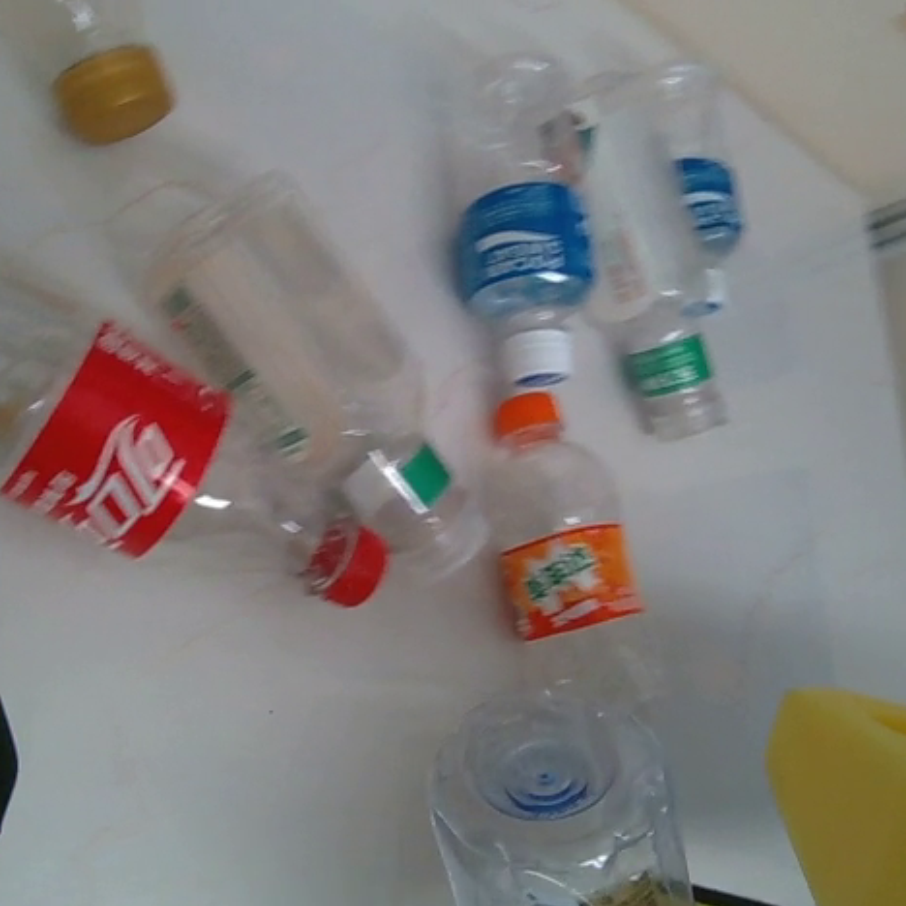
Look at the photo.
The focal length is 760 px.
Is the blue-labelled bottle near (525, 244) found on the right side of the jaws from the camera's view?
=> yes
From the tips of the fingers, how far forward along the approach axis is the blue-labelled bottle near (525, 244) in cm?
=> 28.5 cm
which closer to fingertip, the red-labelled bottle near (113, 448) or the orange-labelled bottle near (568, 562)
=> the red-labelled bottle
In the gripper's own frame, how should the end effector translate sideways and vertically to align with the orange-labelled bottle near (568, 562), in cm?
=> 8.0 cm right, 11.6 cm down
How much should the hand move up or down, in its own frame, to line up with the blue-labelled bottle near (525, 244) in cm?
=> 0.4 cm up
